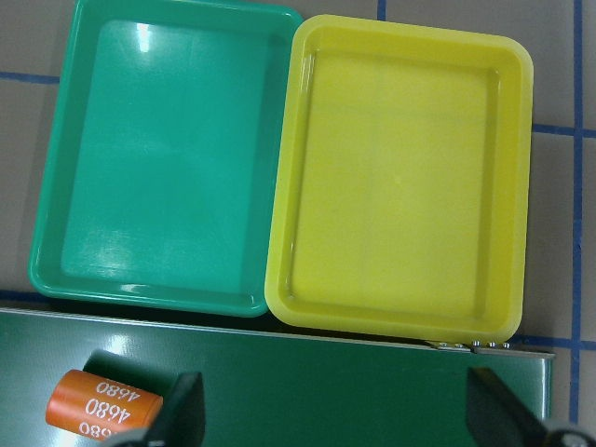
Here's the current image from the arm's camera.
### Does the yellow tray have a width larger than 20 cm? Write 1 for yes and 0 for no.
1

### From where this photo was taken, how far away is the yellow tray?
Close to 47.2 cm.

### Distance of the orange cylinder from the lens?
Around 35.6 cm.

